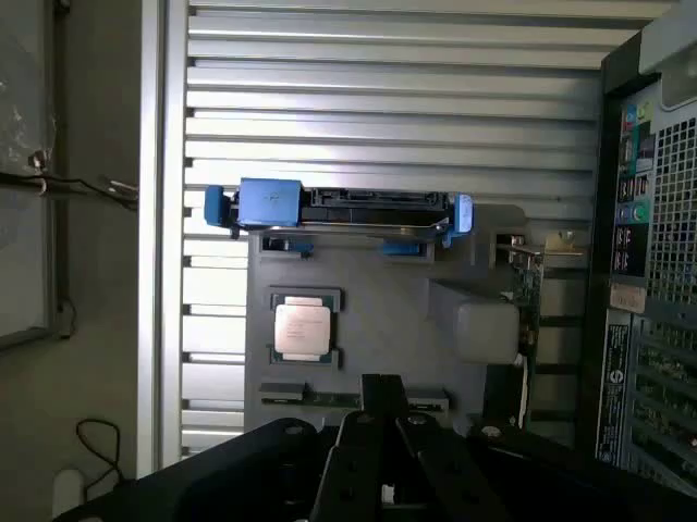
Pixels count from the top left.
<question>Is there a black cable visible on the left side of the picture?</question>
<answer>Yes, a black cable can be seen on the left side.</answer>
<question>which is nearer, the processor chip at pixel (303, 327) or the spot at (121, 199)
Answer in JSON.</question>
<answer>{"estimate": "processor chip at pixel (303, 327)"}</answer>
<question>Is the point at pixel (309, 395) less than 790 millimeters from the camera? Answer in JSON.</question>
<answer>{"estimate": true}</answer>
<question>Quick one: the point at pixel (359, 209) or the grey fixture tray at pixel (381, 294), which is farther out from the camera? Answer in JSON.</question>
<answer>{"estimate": "grey fixture tray"}</answer>
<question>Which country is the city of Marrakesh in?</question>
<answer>Marrakesh is in Morocco.</answer>
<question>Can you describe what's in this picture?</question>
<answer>A robot gripper reaches over a grey tray of computer parts on a slatted metal table, with an open-fronted piece of computer equipment at the right.</answer>
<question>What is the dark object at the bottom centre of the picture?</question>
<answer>It is the black gripper that the camera is mounted with.</answer>
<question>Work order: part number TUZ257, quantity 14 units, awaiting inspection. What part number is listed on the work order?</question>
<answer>The part number listed is TUZ257.</answer>
